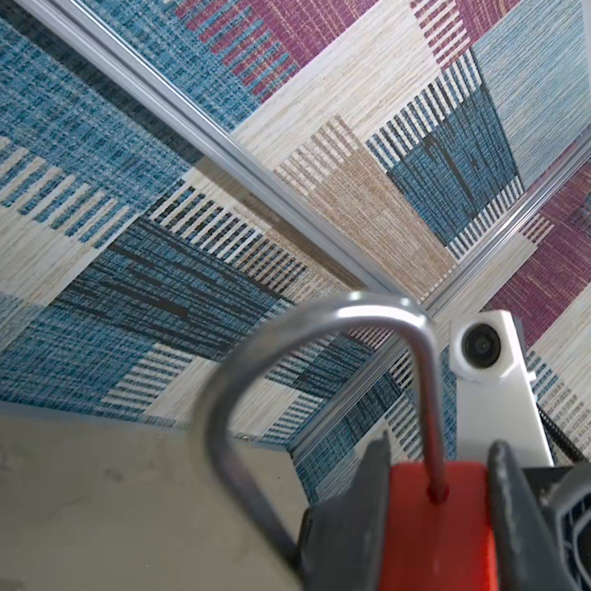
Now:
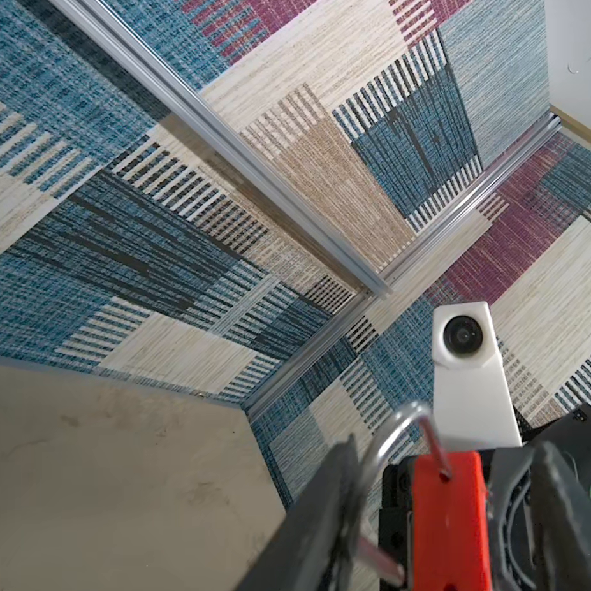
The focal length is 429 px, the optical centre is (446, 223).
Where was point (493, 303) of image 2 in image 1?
[543, 332]
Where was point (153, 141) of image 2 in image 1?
[188, 185]
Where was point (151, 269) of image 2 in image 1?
[192, 314]
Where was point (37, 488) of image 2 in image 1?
[79, 551]
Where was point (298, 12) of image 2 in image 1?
[327, 43]
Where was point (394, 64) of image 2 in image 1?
[427, 89]
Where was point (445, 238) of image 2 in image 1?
[487, 264]
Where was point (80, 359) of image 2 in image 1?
[125, 408]
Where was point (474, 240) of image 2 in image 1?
[519, 265]
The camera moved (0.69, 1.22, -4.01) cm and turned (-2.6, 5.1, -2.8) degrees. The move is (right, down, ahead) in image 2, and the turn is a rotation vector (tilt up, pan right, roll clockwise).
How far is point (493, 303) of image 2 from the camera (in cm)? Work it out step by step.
Match in image 1: (543, 332)
Lens distortion: small, but non-square pixels can throw off triangulation
Estimated depth ≈ 90.0 cm
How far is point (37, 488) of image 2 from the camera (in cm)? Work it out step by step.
Match in image 1: (79, 551)
Lens distortion: small, but non-square pixels can throw off triangulation
Estimated depth ≈ 46.4 cm
